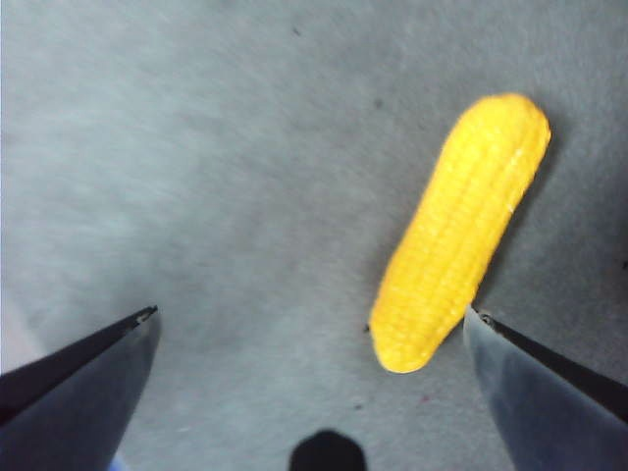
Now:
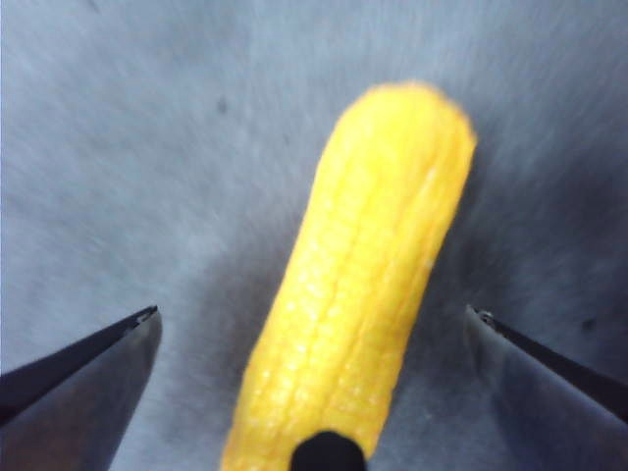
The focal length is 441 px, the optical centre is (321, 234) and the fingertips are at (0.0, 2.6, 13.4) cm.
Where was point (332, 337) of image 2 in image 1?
[445, 246]
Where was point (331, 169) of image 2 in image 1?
[452, 148]
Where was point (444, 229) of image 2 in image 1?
[524, 188]
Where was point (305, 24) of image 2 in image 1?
[441, 45]
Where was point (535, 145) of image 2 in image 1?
[605, 136]
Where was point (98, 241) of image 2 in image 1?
[296, 188]
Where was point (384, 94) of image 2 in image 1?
[492, 100]
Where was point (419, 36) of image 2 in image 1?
[525, 54]
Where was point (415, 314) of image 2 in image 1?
[499, 239]
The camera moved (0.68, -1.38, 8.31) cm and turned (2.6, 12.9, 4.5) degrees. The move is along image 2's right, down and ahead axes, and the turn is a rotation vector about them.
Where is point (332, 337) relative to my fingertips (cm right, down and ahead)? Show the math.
In image 1: (445, 246)
Lens distortion: small
Corrected for the turn = (445, 246) rotated by (-2.6, -12.9, -4.5) degrees = (344, 260)
Disparity in y = 260 - 337 = -77 px
Pixels from centre = 260 - 234 = 26 px
Depth = (focal length * move down - pixels from centre * move ahead) / disparity = (441 * (-1.38) - 26 * 8.31) / (-77) = (-608.58 - 216.06) / (-77) = -824.64 / (-77) = 10.7 cm
Right of the camera = (x - centre x) * depth / focal length = (332 - 321) * 10.7 / 441 = 0.3 cm
Down from the camera = (y - centre y) * depth / focal length = (337 - 234) * 10.7 / 441 = 2.5 cm
Offset = (right, down, depth) - fingertips = (0.3, 2.5, 10.7) - (0.0, 2.6, 13.4) = (0.3, -0.1, -2.7) cm
Would closing now pinch that exact spot? maybe
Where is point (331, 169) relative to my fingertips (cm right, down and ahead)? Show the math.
In image 1: (452, 148)
Lens distortion: small, but there's too little parallax to triangulate reliably
Estimated depth: about 11.4 cm
Right of the camera = (x - centre x) * depth / focal length = (331 - 321) * 11.4 / 441 = 0.3 cm
Down from the camera = (y - centre y) * depth / focal length = (169 - 234) * 11.4 / 441 = -1.7 cm
Offset = (right, down, depth) - fingertips = (0.3, -1.7, 11.4) - (0.0, 2.6, 13.4) = (0.3, -4.3, -2.0) cm
Would closing now pinch that exact spot? no
